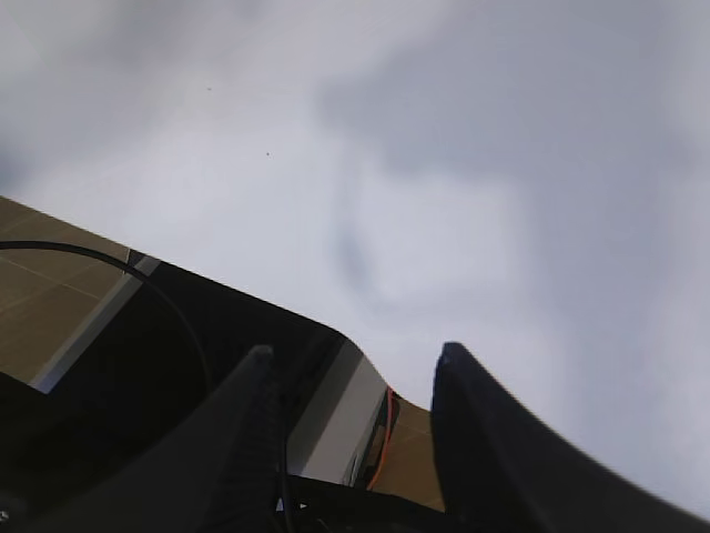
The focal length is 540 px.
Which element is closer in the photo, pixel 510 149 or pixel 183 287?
pixel 510 149

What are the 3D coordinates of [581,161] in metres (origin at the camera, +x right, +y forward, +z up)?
(0.116, 0.283, 0.043)

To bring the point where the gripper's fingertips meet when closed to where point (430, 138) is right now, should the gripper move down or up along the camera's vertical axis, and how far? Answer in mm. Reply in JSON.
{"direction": "up", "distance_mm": 82}

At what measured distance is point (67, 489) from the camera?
41.7cm

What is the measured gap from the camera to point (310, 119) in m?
0.300

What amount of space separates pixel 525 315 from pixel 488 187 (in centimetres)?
7.4

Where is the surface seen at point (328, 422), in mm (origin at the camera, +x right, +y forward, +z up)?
(-35, 671, -219)

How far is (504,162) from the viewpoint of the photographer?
11.37 inches

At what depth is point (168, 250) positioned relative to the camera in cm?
32.7

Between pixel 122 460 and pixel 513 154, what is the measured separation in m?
0.408

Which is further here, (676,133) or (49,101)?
(49,101)

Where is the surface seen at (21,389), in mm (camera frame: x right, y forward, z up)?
(-314, 514, -136)

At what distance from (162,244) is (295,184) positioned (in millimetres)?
90

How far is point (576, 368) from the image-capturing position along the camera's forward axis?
0.301 metres

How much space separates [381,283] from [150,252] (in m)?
0.141

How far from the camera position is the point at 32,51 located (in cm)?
31.9

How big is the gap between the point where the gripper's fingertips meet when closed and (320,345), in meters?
0.462

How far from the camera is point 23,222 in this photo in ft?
4.153

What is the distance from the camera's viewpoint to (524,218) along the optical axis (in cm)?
29.2

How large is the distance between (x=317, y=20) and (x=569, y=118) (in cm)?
14.1

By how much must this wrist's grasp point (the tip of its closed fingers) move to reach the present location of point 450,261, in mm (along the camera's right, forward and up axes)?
(53, 181, 16)

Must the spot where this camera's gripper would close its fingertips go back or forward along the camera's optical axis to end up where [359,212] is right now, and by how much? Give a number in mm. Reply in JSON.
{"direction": "forward", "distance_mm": 183}

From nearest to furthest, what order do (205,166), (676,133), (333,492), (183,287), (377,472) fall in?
(676,133)
(205,166)
(333,492)
(183,287)
(377,472)

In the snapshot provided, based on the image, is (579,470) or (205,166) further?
(205,166)

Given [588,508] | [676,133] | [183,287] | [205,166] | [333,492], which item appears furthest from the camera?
[183,287]

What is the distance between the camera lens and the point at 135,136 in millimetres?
317

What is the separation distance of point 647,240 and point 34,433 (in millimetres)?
492
